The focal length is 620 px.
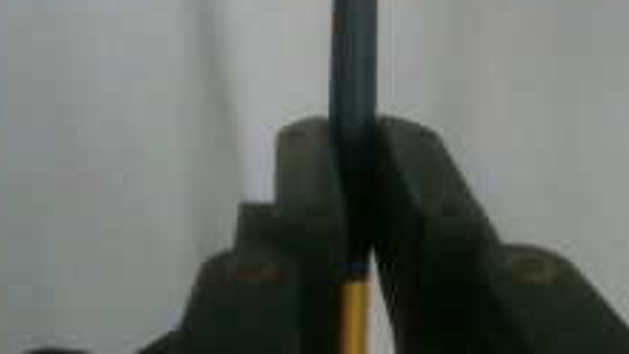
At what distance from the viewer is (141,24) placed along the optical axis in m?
0.163

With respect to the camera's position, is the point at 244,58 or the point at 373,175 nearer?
the point at 373,175

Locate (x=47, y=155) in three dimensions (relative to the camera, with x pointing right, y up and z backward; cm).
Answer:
(-7.0, 0.6, -16.1)

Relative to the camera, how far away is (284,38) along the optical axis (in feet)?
0.558

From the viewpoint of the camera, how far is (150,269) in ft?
0.554

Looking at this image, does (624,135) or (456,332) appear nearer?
(456,332)

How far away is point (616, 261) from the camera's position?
0.195 meters

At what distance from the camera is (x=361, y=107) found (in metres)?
0.089

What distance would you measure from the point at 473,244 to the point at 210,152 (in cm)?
10.7

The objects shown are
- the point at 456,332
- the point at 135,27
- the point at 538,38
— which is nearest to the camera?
the point at 456,332

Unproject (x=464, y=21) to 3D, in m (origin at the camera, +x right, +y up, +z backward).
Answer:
(0.044, 0.046, -0.180)

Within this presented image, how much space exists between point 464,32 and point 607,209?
0.231 ft

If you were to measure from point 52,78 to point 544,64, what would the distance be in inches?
5.52

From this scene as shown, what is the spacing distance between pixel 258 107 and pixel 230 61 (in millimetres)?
15

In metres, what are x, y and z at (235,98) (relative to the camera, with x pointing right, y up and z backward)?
(-0.022, 0.022, -0.169)

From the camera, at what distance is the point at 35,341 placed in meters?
0.165

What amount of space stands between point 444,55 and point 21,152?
0.120 metres

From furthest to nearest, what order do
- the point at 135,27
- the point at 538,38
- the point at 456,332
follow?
the point at 538,38 → the point at 135,27 → the point at 456,332

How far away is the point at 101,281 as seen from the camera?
0.167 meters

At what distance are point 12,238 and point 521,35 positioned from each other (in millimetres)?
154

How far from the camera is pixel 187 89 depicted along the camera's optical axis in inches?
6.55

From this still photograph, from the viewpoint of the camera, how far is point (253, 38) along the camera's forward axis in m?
0.169

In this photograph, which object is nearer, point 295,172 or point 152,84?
point 295,172
